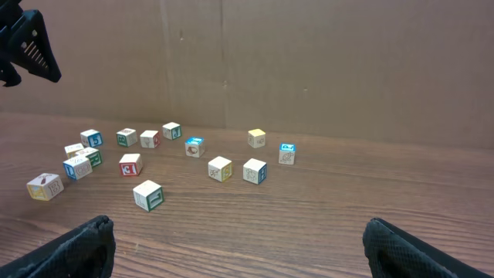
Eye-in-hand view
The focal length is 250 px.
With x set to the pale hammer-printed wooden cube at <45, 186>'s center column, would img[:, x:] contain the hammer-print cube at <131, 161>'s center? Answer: yes
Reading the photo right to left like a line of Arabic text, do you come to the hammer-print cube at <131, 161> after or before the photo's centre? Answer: after
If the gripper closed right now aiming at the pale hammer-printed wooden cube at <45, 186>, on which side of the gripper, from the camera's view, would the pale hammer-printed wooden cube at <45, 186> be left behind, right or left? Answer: left
